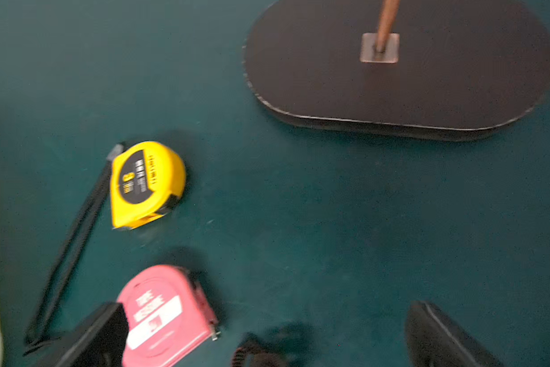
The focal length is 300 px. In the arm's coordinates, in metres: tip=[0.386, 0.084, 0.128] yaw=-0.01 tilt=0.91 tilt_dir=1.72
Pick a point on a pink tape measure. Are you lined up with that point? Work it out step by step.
Pink tape measure: at (168, 311)
Going straight down, the gripper lands at: (299, 314)
Error right in the image ≈ -0.085 m
Error up in the image ≈ 0.001 m
Image right, in the arm's axes = (cos(yaw), sin(yaw)) = (cos(-0.01), sin(-0.01)) = (1.000, -0.010)
Image up, in the arm's axes = (-sin(yaw), cos(yaw)) = (0.010, 1.000)
Move = error right × image right + error up × image up = -0.085 × (1.000, -0.010) + 0.001 × (0.010, 1.000) = (-0.085, 0.002) m
Goal = tip + move = (0.386, 0.084) + (-0.085, 0.002) = (0.301, 0.086) m
Distance to move = √((-0.085)² + 0.002²) = 0.085 m
Lined up (within 0.02 m)? 0.085 ≥ 0.02, so no
